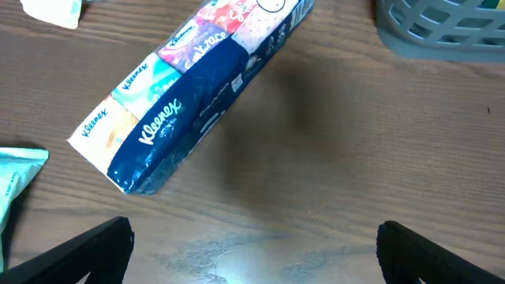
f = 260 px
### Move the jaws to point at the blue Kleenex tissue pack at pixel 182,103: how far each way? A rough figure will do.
left 2 inches / up 0 inches

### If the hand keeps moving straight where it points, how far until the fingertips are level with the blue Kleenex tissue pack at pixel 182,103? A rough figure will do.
5 inches

